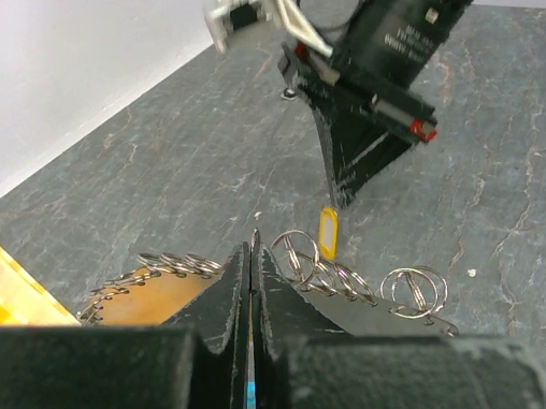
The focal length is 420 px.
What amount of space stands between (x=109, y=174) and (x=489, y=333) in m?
0.457

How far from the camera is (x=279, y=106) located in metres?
0.562

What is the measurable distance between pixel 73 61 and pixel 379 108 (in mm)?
524

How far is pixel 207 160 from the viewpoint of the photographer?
516 millimetres

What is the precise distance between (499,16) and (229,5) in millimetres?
537

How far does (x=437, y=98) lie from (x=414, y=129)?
0.875 feet

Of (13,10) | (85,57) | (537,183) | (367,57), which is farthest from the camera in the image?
(85,57)

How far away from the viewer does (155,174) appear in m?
0.520

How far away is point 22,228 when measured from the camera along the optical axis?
503mm

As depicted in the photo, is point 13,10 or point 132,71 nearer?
point 13,10

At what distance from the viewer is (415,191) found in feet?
1.345

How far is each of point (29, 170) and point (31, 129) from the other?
5.9 centimetres

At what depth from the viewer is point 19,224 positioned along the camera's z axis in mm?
507

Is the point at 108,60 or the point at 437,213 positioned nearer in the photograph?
the point at 437,213

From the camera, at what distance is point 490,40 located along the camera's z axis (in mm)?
564

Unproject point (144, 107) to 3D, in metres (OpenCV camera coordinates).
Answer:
(-0.199, -0.150, 0.642)

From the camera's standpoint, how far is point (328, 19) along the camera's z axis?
719 millimetres

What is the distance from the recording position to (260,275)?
115 mm

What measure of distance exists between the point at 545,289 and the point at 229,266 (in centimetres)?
29.4

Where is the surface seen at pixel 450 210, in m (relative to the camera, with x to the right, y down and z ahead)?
(0.161, 0.006, 0.386)

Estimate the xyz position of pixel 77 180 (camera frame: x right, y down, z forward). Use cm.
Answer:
(-25.8, -3.1, 54.7)

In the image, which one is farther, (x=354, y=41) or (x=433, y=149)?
(x=433, y=149)

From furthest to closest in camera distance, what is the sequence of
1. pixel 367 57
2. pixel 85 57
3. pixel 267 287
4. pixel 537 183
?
pixel 85 57, pixel 537 183, pixel 367 57, pixel 267 287
